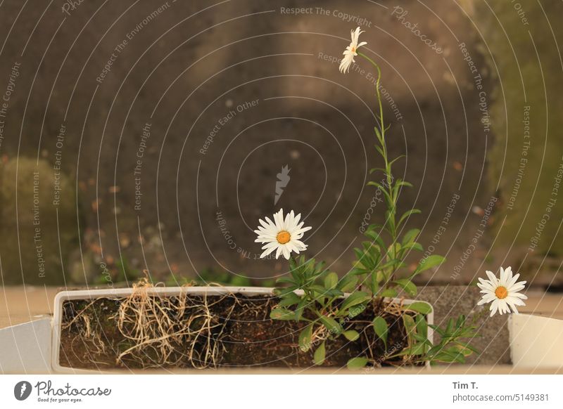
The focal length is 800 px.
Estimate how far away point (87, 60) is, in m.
1.087
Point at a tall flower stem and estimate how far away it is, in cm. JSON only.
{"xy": [387, 172], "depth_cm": 77.8}
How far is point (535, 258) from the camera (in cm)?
105.1
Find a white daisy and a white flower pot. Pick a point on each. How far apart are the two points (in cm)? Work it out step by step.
White daisy: pixel (281, 235), depth ≈ 77.7 cm
White flower pot: pixel (164, 292), depth ≈ 83.2 cm
Offset in the image plane ≈ 13.7 cm
Depth offset = 83.2 − 77.7 = 5.5 cm
Total distance = √(offset in the image plane² + depth offset²) = √(13.7² + 5.5²) = 14.8 cm
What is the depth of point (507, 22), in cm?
103.7
